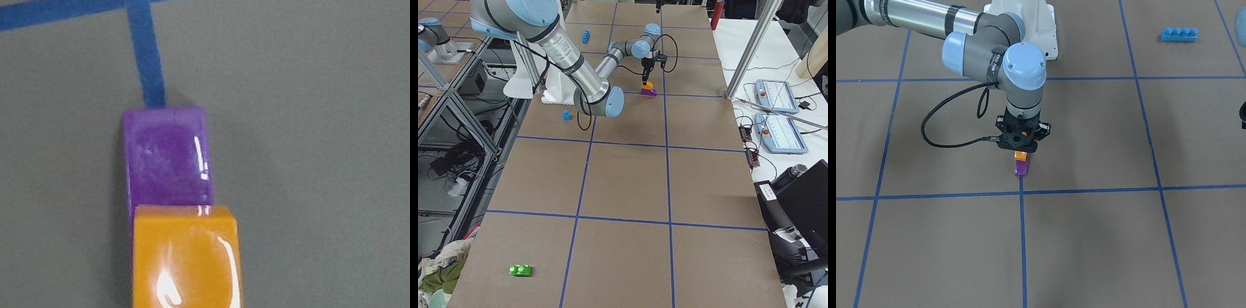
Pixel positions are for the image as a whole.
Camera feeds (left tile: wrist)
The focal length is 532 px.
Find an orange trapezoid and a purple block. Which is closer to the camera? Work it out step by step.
Orange trapezoid: pixel (188, 285), depth ~ 15.7 cm
Purple block: pixel (167, 156), depth ~ 20.0 cm
Compare the depths: 15.7 < 20.0
Closer to the camera: orange trapezoid
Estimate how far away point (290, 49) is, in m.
0.22
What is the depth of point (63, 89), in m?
0.22
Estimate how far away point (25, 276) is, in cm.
22.4
